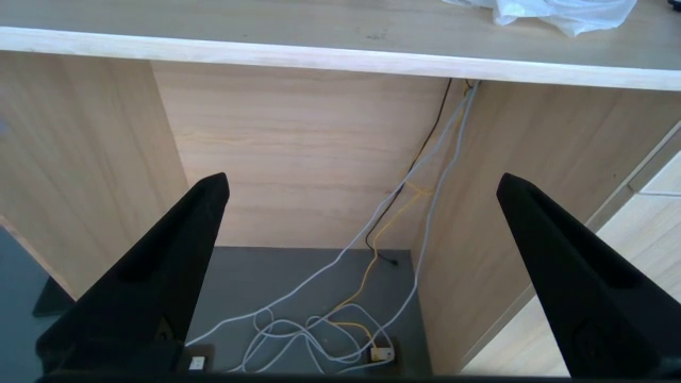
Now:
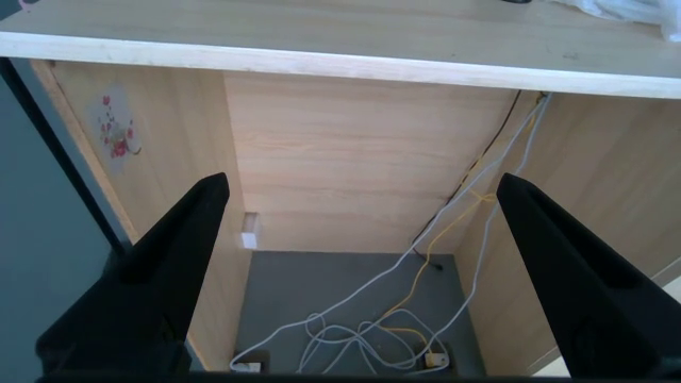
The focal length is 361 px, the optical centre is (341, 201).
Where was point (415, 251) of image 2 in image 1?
[369, 247]
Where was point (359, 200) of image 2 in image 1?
[306, 194]
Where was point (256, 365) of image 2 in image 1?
[200, 359]
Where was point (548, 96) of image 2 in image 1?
[474, 87]
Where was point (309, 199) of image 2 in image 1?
[255, 193]
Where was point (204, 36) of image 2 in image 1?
out of view
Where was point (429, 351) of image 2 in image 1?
[373, 345]
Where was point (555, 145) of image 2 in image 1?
[482, 136]
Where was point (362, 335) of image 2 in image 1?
[309, 329]
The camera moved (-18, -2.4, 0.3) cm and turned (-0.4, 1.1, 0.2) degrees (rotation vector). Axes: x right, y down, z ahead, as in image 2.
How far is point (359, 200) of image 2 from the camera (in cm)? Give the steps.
Match in image 1: (306, 194)
Lens distortion: small
Corrected for the turn = (306, 194) rotated by (0.4, -1.1, -0.2) degrees = (299, 192)
Parallax in x = 299 - 359 = -60 px
Pixels from centre = 299 - 341 = -42 px
Depth = (focal length * move right - pixels from centre * move ahead) / parallax = (361 * (-18) - (-42) * 0.3) / (-60) = (-6498 - (-12.6)) / (-60) = -6485.4 / (-60) = 108.1 cm
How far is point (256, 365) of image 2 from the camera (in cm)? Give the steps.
Match in image 1: (200, 359)
Lens distortion: small
Corrected for the turn = (200, 359) rotated by (0.4, -1.1, -0.2) degrees = (193, 358)
Parallax in x = 193 - 256 = -63 px
Pixels from centre = 193 - 341 = -148 px
Depth = (focal length * move right - pixels from centre * move ahead) / parallax = (361 * (-18) - (-148) * 0.3) / (-63) = (-6498 - (-44.4)) / (-63) = -6453.6 / (-63) = 102.4 cm
